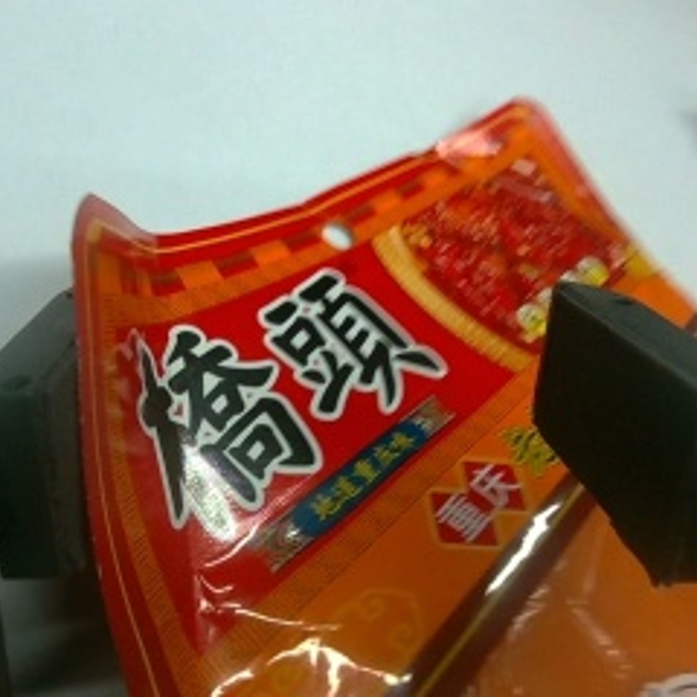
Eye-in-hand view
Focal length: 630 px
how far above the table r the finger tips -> 2.0 centimeters
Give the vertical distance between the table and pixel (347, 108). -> 0.0 centimeters
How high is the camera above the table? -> 10.1 centimeters
